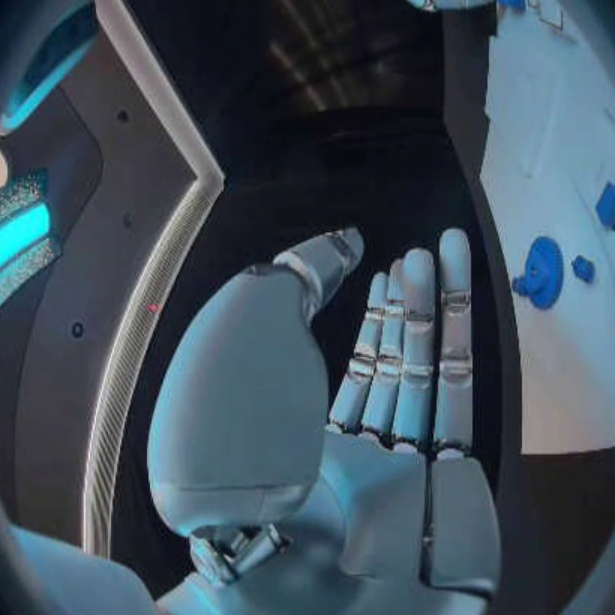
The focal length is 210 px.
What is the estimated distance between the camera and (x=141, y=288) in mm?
1075

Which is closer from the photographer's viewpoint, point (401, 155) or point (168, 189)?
point (401, 155)

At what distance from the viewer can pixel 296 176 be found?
1.001 m

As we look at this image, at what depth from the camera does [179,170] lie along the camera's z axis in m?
1.196

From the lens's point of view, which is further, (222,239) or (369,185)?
(222,239)

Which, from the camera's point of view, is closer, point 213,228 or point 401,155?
point 401,155

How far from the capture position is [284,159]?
1116 millimetres

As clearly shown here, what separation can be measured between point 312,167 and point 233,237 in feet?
1.697

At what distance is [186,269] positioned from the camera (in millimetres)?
1169

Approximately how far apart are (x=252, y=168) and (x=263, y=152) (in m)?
0.122

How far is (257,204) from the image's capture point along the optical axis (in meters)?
1.058

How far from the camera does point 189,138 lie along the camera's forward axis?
3.761ft

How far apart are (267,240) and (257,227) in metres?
0.126

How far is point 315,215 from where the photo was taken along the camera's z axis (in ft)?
2.758

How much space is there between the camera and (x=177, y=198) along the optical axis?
1218 millimetres

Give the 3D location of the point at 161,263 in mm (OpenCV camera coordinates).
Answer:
(-970, -238, 1147)

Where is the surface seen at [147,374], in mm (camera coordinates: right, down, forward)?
(-996, 323, 1019)

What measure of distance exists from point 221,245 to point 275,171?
0.466 m

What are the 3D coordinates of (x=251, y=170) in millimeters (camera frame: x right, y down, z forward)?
(-389, -749, 1251)

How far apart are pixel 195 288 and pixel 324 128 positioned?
104.4cm

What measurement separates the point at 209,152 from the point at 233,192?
0.368 metres
